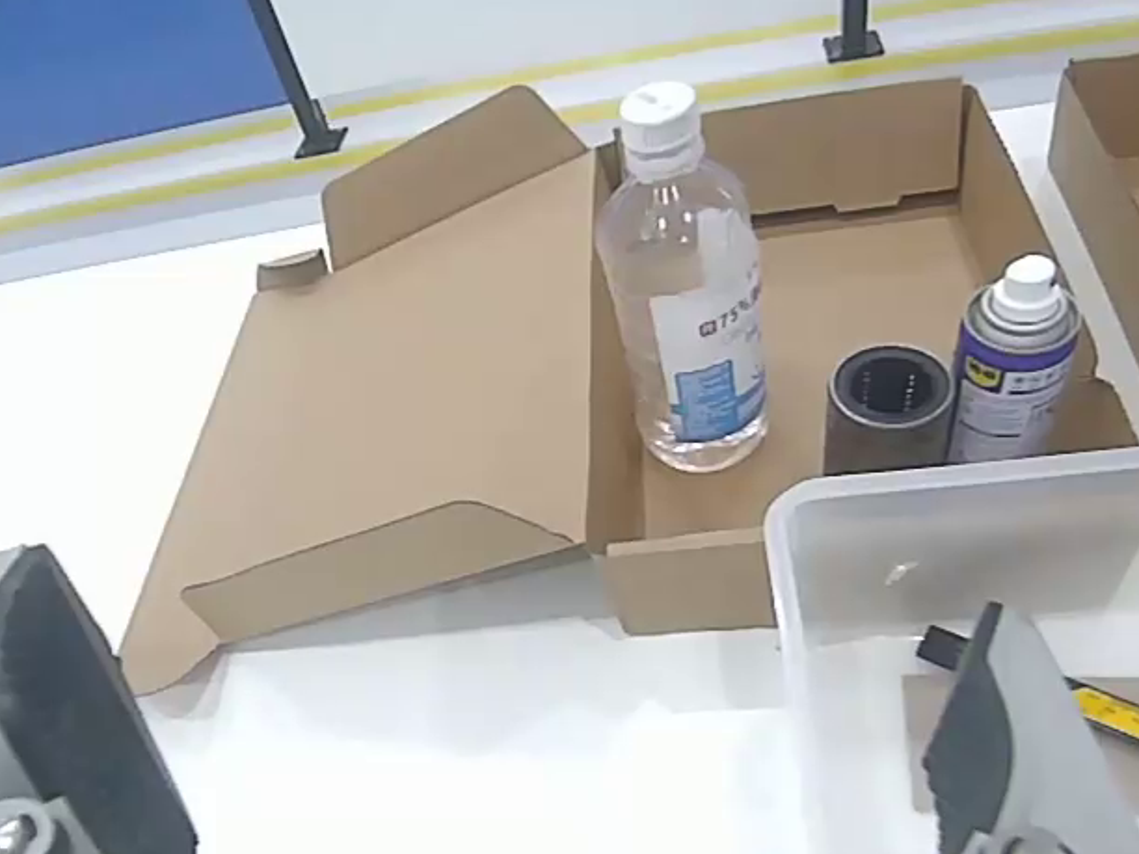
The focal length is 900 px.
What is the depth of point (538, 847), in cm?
36.6
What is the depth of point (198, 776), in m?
0.422
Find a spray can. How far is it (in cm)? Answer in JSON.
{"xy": [1018, 333], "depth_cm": 34.1}
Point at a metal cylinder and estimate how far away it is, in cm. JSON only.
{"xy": [886, 400], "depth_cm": 39.9}
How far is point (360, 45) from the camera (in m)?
2.422
